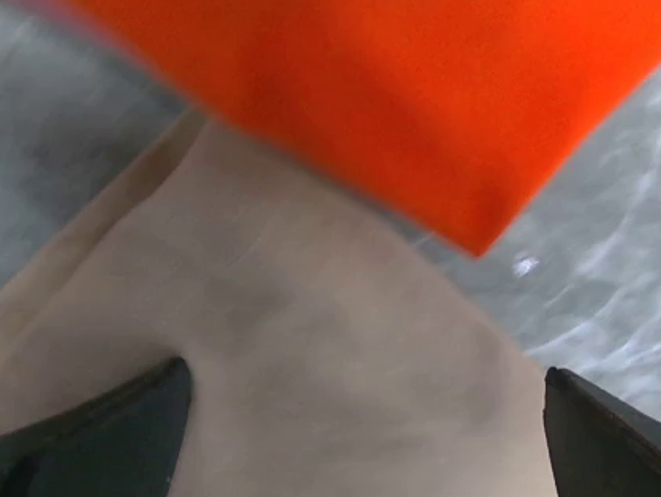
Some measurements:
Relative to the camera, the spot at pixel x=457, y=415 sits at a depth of 19 cm.
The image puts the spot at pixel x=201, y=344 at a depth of 15 cm.
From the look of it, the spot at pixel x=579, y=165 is 18 cm from the camera.
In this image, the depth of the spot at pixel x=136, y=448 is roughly 12 cm.
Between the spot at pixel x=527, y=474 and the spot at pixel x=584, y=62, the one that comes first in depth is the spot at pixel x=584, y=62.
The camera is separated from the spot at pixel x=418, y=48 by 10 cm.
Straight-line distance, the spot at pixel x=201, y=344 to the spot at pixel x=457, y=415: 9 cm.
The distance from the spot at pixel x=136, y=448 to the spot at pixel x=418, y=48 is 9 cm.
